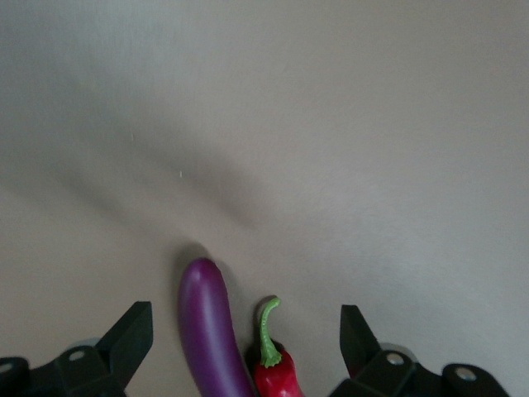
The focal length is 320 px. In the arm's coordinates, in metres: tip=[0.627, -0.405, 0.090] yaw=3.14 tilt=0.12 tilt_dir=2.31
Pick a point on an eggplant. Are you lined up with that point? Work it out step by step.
Eggplant: pixel (213, 359)
Where the gripper would land: (244, 260)
Offset right in the image ≈ -0.025 m
Offset up in the image ≈ -0.061 m
Image right, in the arm's axes = (cos(yaw), sin(yaw)) = (cos(3.14), sin(3.14)) = (-1.000, 0.002)
Image up, in the arm's axes = (-sin(yaw), cos(yaw)) = (-0.002, -1.000)
Move = offset right × image right + offset up × image up = -0.025 × (-1.000, 0.002) + (-0.061) × (-0.002, -1.000) = (0.025, 0.061) m
New position = tip + move = (0.627, -0.405) + (0.025, 0.061) = (0.652, -0.344) m
Length of the move = √(0.025² + 0.061²) = 0.066 m
Lined up (within 0.02 m)? 0.066 ≥ 0.02, so no
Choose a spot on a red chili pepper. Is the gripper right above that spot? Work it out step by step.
Red chili pepper: pixel (274, 374)
Where the gripper would land: (244, 260)
Offset right in the image ≈ 0.020 m
Offset up in the image ≈ -0.083 m
Image right, in the arm's axes = (cos(yaw), sin(yaw)) = (cos(3.14), sin(3.14)) = (-1.000, 0.002)
Image up, in the arm's axes = (-sin(yaw), cos(yaw)) = (-0.002, -1.000)
Move = offset right × image right + offset up × image up = 0.020 × (-1.000, 0.002) + (-0.083) × (-0.002, -1.000) = (-0.020, 0.083) m
New position = tip + move = (0.627, -0.405) + (-0.020, 0.083) = (0.607, -0.322) m
Length of the move = √((-0.020)² + 0.083²) = 0.085 m
Lined up (within 0.02 m)? 0.085 ≥ 0.02, so no
